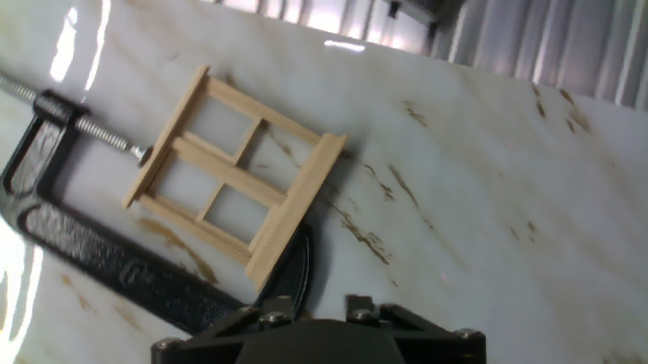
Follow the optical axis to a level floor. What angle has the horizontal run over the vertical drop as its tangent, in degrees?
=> 1
